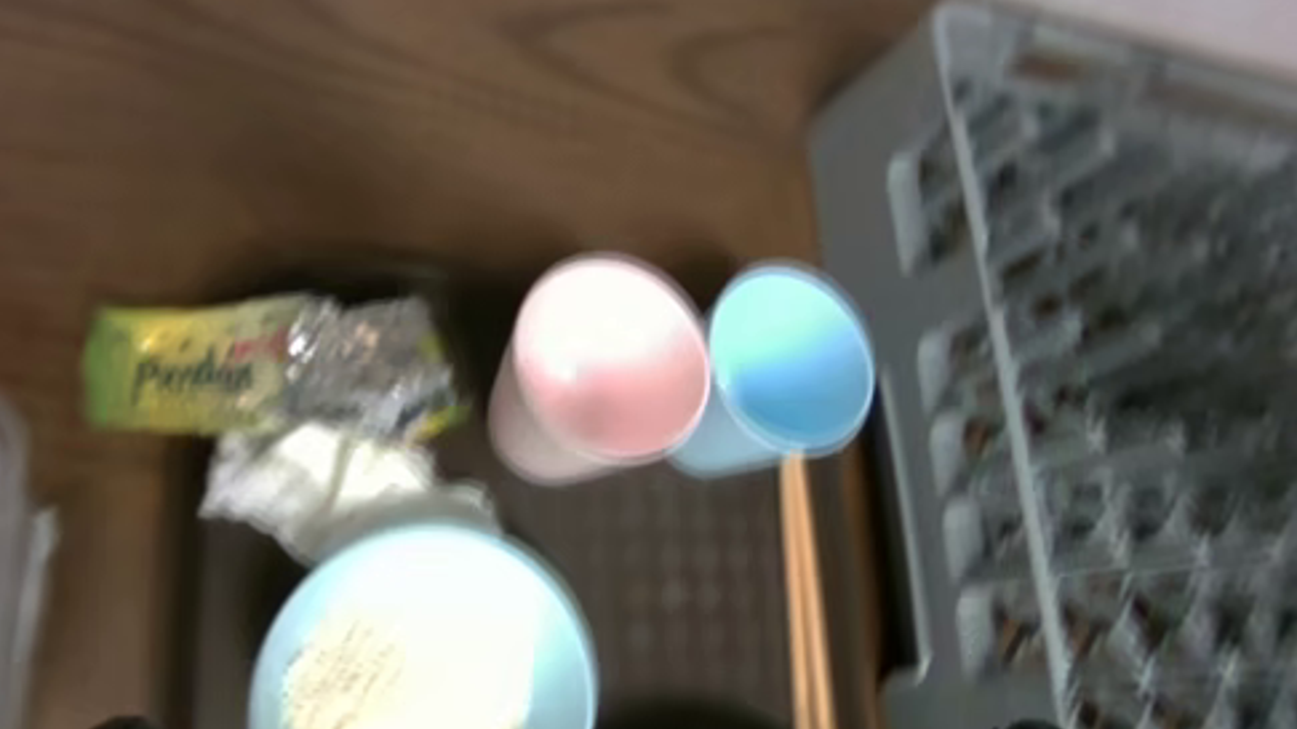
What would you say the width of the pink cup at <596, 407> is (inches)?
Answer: 3.1 in
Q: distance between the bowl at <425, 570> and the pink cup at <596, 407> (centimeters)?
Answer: 9.2 cm
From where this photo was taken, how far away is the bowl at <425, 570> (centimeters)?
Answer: 32.2 cm
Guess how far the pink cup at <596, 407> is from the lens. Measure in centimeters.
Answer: 34.5 cm
